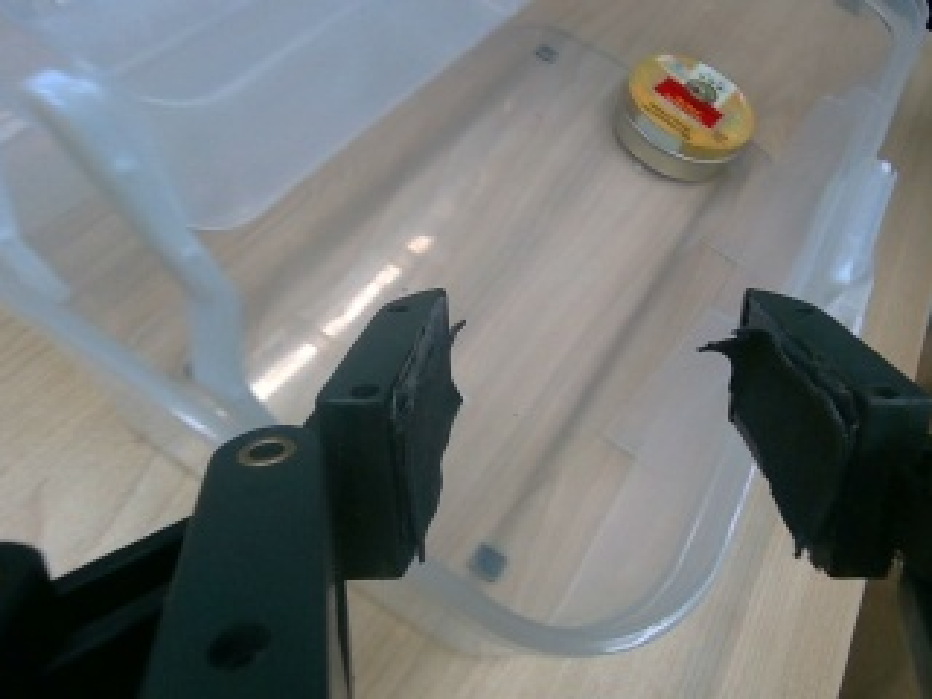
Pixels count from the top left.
With the round gold candy tin at (682, 109) as reference, answer right or left: where is the box at (228, 167) in the image? -> left
With fingers that open to 1in, is the round gold candy tin at (682, 109) too wide for the gripper to close around it? Reply YES or NO. -> YES
